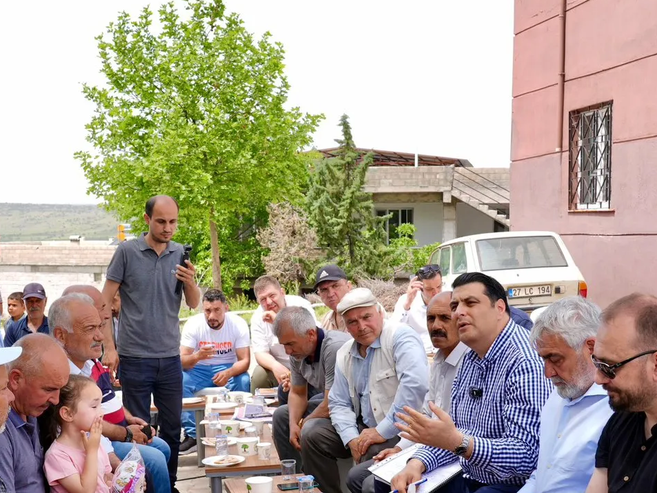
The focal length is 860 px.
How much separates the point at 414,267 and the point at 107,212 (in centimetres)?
951

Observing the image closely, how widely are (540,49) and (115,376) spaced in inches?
395

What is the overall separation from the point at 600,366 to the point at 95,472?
227 centimetres

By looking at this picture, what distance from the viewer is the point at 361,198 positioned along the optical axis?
26.3 meters

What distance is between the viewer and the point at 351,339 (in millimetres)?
5973

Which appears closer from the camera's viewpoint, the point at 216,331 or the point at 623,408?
the point at 623,408

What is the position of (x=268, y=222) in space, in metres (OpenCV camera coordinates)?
(-1.92, -0.73, 27.09)

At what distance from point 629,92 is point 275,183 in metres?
11.3

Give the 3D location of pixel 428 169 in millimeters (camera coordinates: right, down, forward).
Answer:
(3490, -2680, 31233)

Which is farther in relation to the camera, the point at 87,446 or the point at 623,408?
the point at 87,446

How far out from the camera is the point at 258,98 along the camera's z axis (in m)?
21.7

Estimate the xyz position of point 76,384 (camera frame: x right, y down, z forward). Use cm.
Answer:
(-117, 64, 388)

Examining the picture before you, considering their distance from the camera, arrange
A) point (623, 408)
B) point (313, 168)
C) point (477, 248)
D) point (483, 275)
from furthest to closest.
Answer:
point (313, 168) > point (477, 248) > point (483, 275) > point (623, 408)

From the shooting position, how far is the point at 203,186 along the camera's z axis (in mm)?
20452

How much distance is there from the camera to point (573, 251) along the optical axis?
45.2 ft

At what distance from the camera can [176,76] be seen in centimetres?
2075

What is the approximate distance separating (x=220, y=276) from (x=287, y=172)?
3323mm

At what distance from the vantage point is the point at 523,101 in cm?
1493

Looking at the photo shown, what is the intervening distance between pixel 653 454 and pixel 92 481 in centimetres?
238

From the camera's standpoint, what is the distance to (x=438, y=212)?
3270 centimetres

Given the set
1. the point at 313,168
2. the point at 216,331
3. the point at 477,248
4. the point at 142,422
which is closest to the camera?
the point at 142,422

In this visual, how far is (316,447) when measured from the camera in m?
5.77

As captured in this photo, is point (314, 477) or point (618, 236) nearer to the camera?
point (314, 477)
